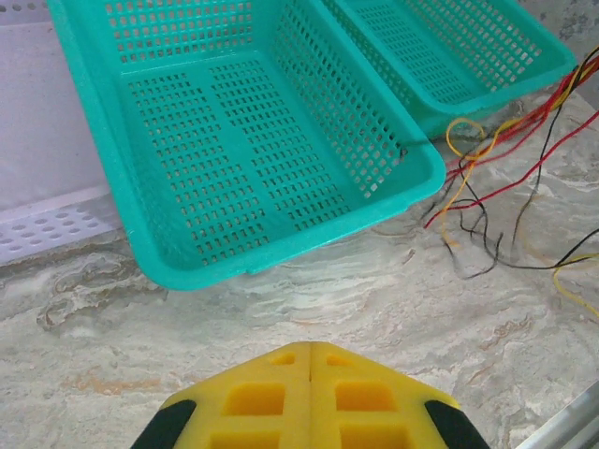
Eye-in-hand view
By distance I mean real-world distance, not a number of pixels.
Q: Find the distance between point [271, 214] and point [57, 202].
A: Around 0.188 meters, point to point.
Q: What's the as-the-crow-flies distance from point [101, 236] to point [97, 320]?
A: About 0.079 meters, straight-line.
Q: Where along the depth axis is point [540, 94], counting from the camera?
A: Approximately 0.586 meters.
